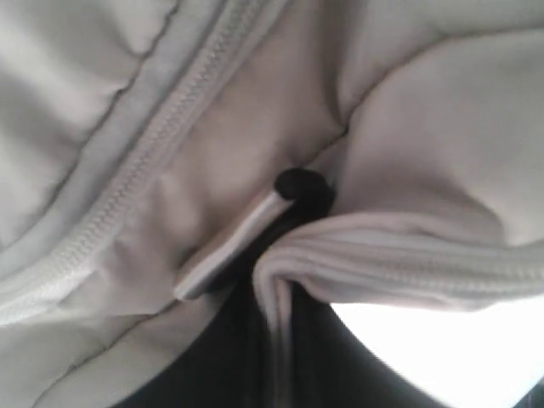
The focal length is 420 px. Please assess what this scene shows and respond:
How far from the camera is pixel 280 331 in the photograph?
84 mm

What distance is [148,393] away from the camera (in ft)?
0.206

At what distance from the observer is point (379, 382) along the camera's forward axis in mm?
66

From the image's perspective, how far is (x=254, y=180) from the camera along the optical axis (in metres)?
0.106

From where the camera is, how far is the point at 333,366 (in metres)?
0.071

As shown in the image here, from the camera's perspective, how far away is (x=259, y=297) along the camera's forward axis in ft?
0.312

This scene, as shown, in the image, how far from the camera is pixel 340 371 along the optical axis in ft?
0.227

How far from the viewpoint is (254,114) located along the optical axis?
0.337 ft

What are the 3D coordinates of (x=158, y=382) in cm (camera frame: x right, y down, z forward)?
(-1.8, 3.1, 6.6)

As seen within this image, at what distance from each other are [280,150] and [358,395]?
0.059 meters

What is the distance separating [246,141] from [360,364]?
2.23 inches

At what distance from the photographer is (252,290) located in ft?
0.331

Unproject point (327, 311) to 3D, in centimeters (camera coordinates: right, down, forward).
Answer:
(1.2, 2.8, 9.2)

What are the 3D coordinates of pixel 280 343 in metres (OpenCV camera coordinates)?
(0.002, 0.031, 0.082)
